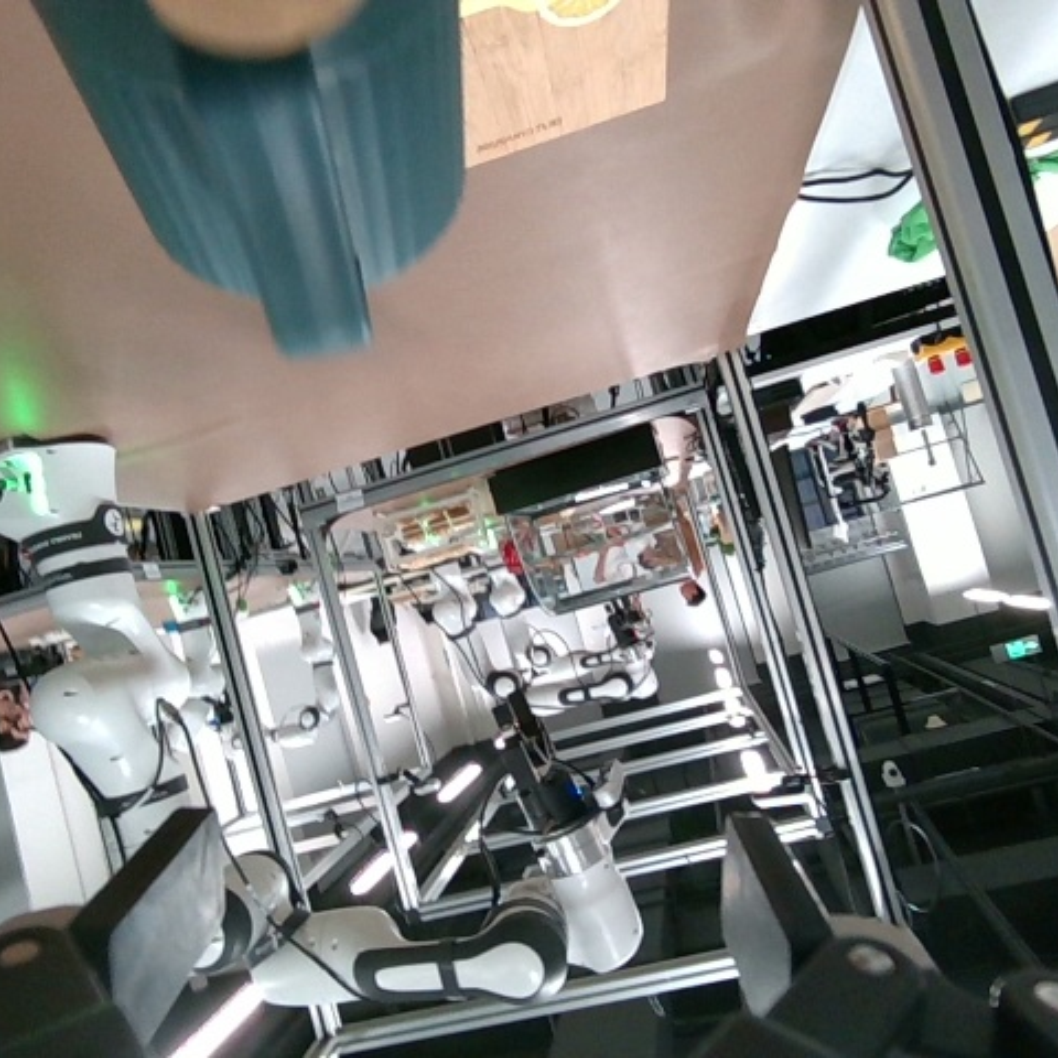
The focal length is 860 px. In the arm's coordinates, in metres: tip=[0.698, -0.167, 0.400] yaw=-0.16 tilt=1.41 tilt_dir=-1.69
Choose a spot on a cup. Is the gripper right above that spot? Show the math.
Cup: pixel (258, 157)
Going straight down, the gripper lands at: (330, 353)
Offset right in the image ≈ 0.004 m
Offset up in the image ≈ 0.044 m
Image right, in the arm's axes = (cos(yaw), sin(yaw)) = (cos(-0.16), sin(-0.16)) = (0.987, -0.159)
Image up, in the arm's axes = (-sin(yaw), cos(yaw)) = (0.159, 0.987)
Move = offset right * image right + offset up * image up = 0.004 * (0.987, -0.159) + 0.044 * (0.159, 0.987) = (0.011, 0.043) m
Goal = tip + move = (0.698, -0.167) + (0.011, 0.043) = (0.709, -0.124) m
Distance to move = sqrt(0.011^2 + 0.043^2) = 0.044 m
Lined up (within 0.02 m)? 0.044 >= 0.02, so no
